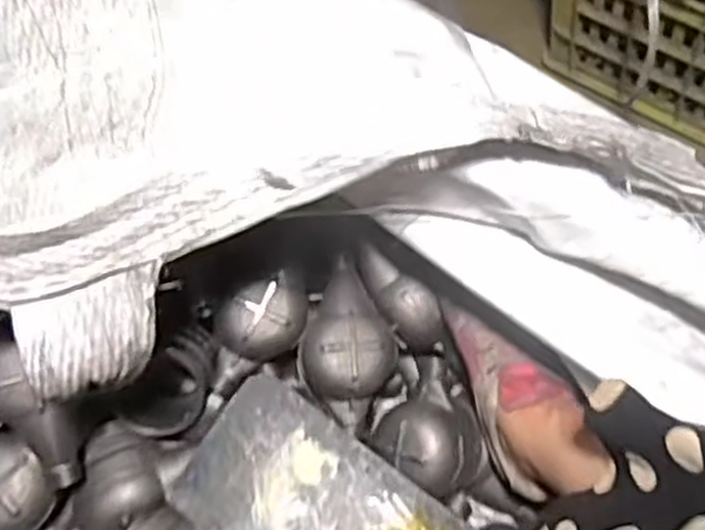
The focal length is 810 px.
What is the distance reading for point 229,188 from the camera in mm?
516

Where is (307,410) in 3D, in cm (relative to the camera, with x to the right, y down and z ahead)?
(-3.2, 10.9, 65.4)

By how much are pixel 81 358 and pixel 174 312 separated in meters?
0.181

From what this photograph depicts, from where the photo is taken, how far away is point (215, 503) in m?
0.661

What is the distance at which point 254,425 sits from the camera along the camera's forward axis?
66.1 cm

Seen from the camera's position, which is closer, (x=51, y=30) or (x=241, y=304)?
(x=51, y=30)

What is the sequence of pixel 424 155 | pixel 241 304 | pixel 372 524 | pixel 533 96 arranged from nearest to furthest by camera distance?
pixel 424 155
pixel 533 96
pixel 372 524
pixel 241 304

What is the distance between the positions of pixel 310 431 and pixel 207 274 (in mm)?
164

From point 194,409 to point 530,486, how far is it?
0.291 metres

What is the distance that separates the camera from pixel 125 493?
704 mm

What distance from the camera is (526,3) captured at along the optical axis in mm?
1209

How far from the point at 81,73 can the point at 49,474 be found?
0.320m

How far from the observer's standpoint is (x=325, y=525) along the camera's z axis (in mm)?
640

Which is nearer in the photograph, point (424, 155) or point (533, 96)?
point (424, 155)

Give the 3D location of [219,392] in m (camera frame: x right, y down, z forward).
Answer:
(-0.111, 0.105, 0.734)

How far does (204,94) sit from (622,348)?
1.117 ft

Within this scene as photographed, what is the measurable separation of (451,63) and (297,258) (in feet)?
0.905

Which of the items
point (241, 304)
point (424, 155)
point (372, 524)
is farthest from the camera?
point (241, 304)

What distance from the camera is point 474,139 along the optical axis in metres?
0.499

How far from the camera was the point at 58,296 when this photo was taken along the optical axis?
1.742ft

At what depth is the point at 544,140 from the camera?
0.508 m

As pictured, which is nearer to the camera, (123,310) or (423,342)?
(123,310)

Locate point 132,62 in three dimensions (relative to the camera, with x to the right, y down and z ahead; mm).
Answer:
(-150, -140, 564)
